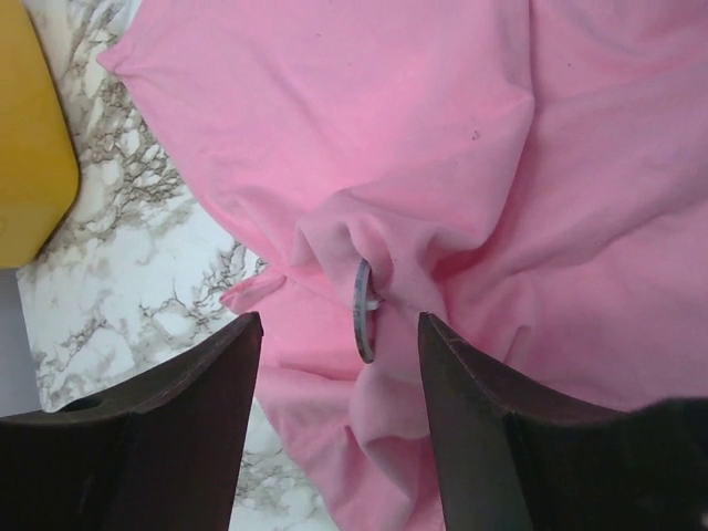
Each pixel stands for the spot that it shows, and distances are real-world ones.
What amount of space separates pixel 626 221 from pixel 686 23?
0.256 feet

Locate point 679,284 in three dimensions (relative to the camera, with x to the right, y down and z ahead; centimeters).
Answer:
(12.8, 0.6, 17.0)

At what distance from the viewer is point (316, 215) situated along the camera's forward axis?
0.618ft

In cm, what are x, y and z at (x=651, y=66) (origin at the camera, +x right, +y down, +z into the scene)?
(11.9, -8.2, 17.3)

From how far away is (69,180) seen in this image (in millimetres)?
418

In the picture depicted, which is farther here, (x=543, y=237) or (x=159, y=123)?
(x=159, y=123)

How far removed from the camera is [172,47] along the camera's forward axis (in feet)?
1.13

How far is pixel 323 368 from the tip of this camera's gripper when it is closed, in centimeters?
12.7

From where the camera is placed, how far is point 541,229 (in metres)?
0.20

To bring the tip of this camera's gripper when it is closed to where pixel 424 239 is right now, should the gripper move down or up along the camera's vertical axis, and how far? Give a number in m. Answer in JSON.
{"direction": "up", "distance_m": 0.030}

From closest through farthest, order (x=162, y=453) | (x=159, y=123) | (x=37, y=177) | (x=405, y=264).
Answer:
(x=162, y=453) → (x=405, y=264) → (x=159, y=123) → (x=37, y=177)

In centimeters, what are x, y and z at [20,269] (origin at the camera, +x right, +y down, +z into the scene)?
(-40.9, -0.2, 52.0)

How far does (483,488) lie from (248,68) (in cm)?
30.2

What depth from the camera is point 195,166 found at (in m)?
0.33

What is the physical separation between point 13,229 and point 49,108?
12.4cm

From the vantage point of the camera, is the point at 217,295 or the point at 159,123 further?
the point at 159,123

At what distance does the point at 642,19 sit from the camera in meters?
0.17

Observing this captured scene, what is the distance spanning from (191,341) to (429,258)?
0.25 meters

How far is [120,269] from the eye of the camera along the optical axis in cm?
39.8

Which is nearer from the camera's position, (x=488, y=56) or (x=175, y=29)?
(x=488, y=56)

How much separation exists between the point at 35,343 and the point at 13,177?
0.738 ft

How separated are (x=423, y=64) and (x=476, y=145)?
57 mm

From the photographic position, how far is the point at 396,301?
161 mm

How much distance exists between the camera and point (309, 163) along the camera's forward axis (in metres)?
0.27

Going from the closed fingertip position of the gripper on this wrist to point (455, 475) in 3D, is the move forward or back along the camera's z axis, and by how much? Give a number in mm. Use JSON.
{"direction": "back", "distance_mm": 53}

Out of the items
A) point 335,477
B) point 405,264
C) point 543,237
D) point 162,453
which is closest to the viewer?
point 162,453

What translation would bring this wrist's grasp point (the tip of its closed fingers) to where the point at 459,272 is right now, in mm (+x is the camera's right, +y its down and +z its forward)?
(54, -18, 54)
